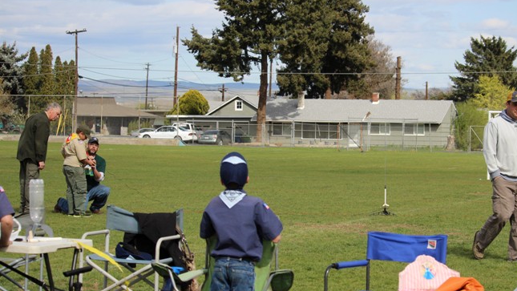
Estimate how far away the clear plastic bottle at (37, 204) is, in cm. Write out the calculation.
Edges: (36, 178), (36, 225)
True size: about 36.9 cm
Apparent size = 225 - 178 = 47 px
Focal length: about 780 px
Depth = focal length * true size / apparent size = 780 * 36.9 / 47 = 612.4 cm
